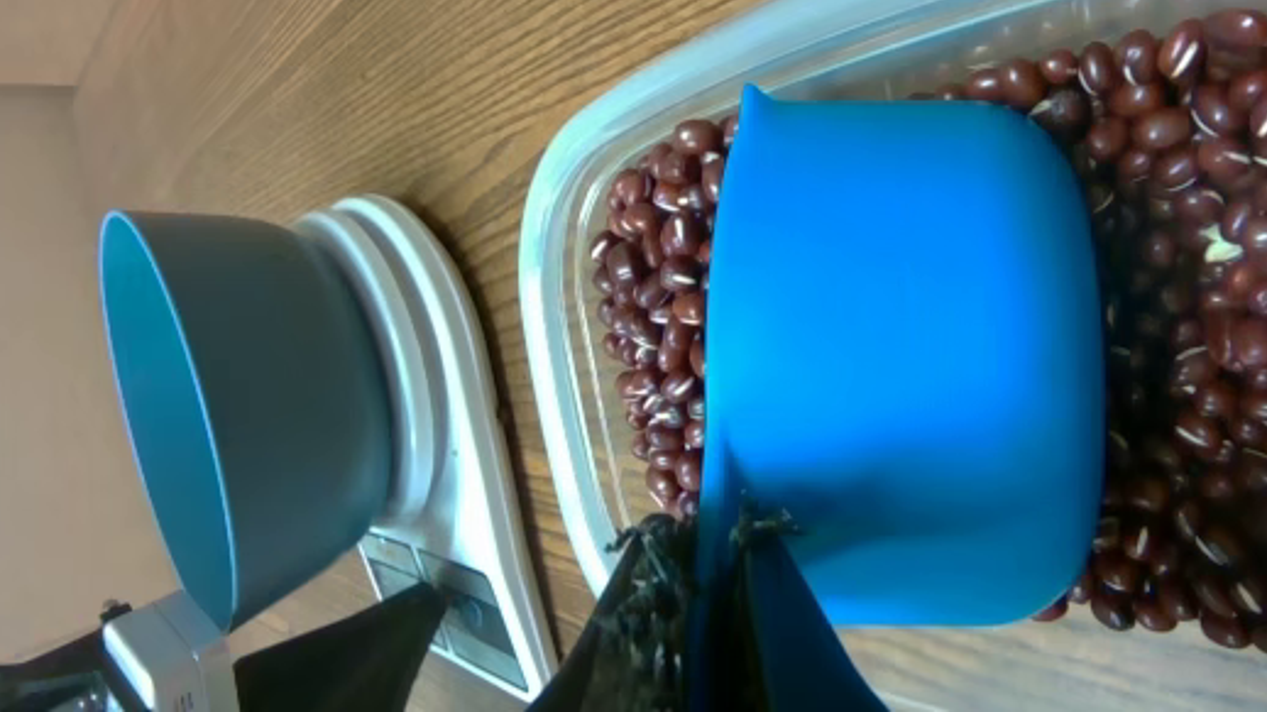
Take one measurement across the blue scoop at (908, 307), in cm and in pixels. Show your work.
Real span ≈ 6.7 cm
Edge pixels: (896, 624), (917, 104)
Apparent span = √((917 - 896)² + (624 - 104)²) = 520 px
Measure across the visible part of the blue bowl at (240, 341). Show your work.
Real span ≈ 13.8 cm
Edge pixels: (209, 217), (300, 582)
Apparent span = √((300 - 209)² + (582 - 217)²) = 376 px
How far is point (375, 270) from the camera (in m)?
0.31
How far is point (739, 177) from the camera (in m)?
0.10
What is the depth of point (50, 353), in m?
0.91
